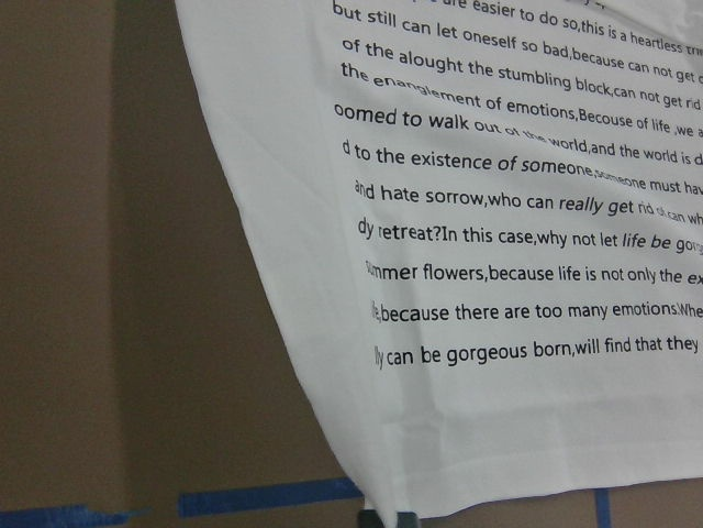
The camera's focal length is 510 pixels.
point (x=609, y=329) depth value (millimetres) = 318
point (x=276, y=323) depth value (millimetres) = 256
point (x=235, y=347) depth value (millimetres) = 248
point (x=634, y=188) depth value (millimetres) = 342
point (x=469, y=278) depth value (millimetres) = 295
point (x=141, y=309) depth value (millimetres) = 238
